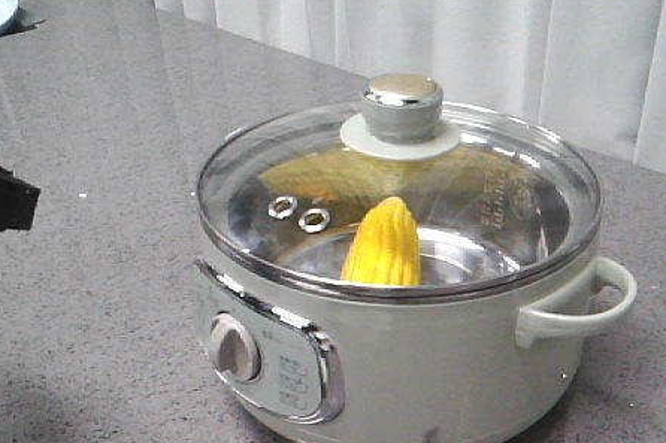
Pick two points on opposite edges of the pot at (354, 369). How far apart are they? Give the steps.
Physical size ≈ 23.5 cm
Opposite edges: (207, 350), (599, 198)
Apparent size = √((599 − 207)² + (350 − 198)²) = 420 px
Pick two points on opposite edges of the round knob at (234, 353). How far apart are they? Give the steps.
Physical size ≈ 3.8 cm
Opposite edges: (216, 317), (248, 381)
Apparent size = √((248 − 216)² + (381 − 317)²) = 72 px
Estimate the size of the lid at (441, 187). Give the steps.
Physical size ≈ 23.1 cm
Opposite edges: (199, 187), (598, 187)
Apparent size = 598 − 199 = 399 px
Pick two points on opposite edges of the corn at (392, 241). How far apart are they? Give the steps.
Physical size ≈ 4.2 cm
Opposite edges: (353, 241), (417, 241)
Apparent size = 417 − 353 = 64 px
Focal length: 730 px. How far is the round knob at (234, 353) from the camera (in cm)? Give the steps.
Depth = focal length × physical size ÷ apparent size = 730 × 3.8 ÷ 72 = 38.5 cm
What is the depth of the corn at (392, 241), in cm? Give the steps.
Depth = focal length × physical size ÷ apparent size = 730 × 4.2 ÷ 64 = 47.9 cm
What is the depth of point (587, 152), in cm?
78.9
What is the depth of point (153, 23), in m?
1.139
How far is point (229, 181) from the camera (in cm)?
45.0
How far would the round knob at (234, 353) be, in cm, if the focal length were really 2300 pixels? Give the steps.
Depth = focal length × physical size ÷ apparent size = 2300 × 3.8 ÷ 72 = 121.4 cm
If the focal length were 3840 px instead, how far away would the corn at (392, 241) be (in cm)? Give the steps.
Depth = focal length × physical size ÷ apparent size = 3840 × 4.2 ÷ 64 = 252.0 cm
